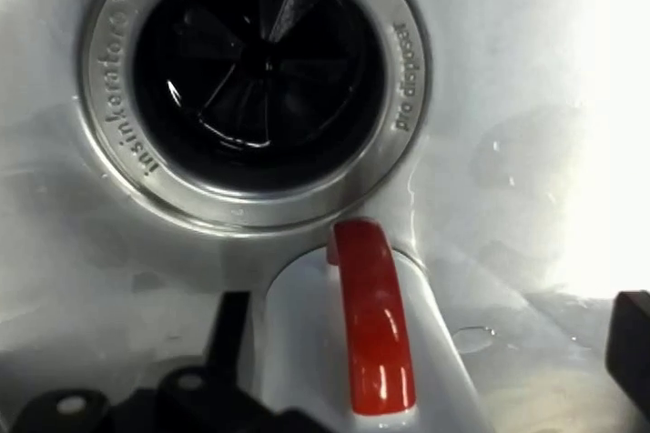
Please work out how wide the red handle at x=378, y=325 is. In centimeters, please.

1.6 centimeters

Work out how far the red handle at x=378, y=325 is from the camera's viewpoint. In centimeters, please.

17.6 centimeters

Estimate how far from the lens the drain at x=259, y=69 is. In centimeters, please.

24.4 centimeters

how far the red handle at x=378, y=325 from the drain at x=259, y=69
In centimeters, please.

11.4 centimeters

